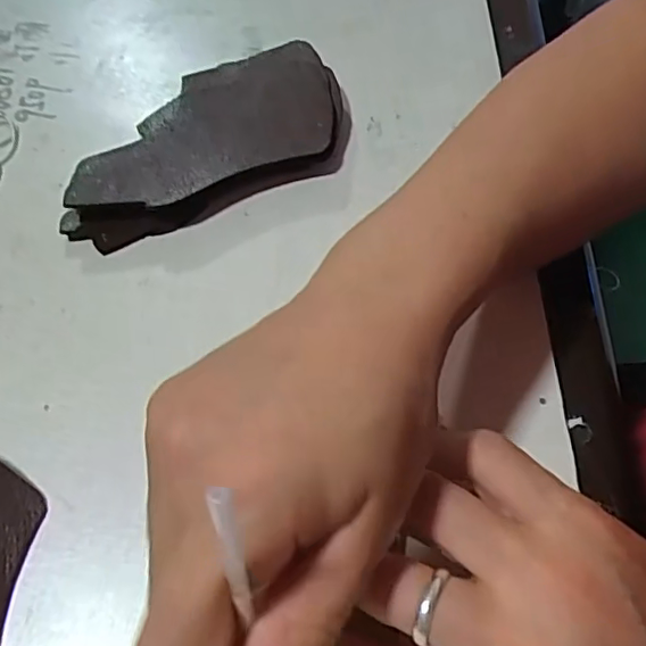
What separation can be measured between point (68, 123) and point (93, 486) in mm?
226

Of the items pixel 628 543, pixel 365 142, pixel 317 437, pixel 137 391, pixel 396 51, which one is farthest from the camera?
pixel 396 51

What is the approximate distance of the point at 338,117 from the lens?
345 mm

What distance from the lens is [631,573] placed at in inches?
6.86

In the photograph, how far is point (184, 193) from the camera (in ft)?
1.041

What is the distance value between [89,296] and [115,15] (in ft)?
0.789

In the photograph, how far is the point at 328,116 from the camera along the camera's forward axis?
342 millimetres

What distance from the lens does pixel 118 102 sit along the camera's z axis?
38.5cm

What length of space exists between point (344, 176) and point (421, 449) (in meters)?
0.202

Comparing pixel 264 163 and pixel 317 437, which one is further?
pixel 264 163

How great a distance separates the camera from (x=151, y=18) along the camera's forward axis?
0.434m

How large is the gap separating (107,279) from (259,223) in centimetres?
8.0

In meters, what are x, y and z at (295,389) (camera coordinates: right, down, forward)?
(-0.007, 0.017, 0.164)

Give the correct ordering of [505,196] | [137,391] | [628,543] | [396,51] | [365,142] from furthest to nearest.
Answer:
[396,51]
[365,142]
[137,391]
[505,196]
[628,543]

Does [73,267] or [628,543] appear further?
[73,267]

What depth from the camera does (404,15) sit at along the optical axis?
16.57 inches

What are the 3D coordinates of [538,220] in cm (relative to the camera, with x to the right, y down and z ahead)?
(7.7, -3.7, 22.8)

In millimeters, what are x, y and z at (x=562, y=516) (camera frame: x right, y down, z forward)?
(70, 57, 188)

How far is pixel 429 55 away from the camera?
39.8 centimetres

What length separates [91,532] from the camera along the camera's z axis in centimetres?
24.3

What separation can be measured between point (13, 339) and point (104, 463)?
0.078 m

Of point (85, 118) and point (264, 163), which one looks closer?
point (264, 163)

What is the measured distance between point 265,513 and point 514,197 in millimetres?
139
